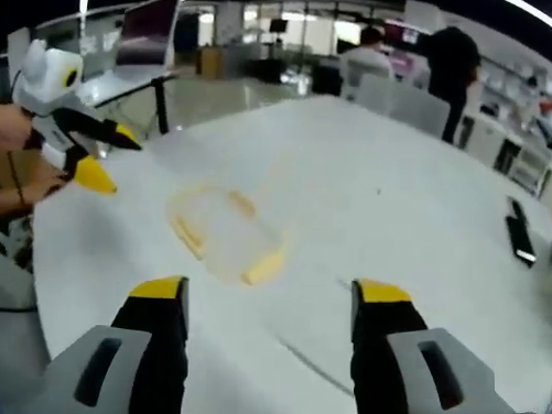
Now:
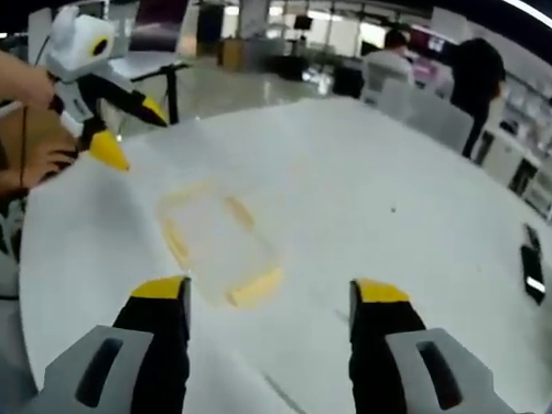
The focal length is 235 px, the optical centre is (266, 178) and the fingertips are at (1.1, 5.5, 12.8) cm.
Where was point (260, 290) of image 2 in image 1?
[268, 269]
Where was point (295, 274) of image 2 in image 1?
[299, 253]
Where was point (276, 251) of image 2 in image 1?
[278, 235]
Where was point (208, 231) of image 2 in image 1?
[216, 223]
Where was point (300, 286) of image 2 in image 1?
[304, 263]
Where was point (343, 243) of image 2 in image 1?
[338, 225]
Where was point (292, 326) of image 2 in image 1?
[301, 296]
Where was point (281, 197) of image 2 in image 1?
[277, 189]
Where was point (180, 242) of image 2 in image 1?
[193, 234]
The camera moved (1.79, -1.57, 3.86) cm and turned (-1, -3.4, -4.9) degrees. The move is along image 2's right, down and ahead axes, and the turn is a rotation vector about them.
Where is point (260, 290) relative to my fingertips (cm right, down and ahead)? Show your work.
Same point in image 1: (268, 269)
Lens distortion: too large to triangulate
Estimated depth ≈ 23.8 cm
Right of the camera ≈ -0.7 cm
Down from the camera ≈ 12.3 cm
From the fingertips = (right, down, depth) - fingertips = (-0.7, 12.3, 23.8) - (1.1, 5.5, 12.8) = (-1.8, 6.8, 11.0) cm
Is that point where the fingertips would close? no
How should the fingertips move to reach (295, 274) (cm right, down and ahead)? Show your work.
Same point in image 1: (299, 253)
Lens distortion: too large to triangulate
Estimated depth ≈ 26.0 cm
Right of the camera ≈ 3.5 cm
Down from the camera ≈ 11.4 cm
From the fingertips = (right, down, depth) - fingertips = (3.5, 11.4, 26.0) - (1.1, 5.5, 12.8) = (2.4, 5.9, 13.2) cm
Is that point where the fingertips would close? no
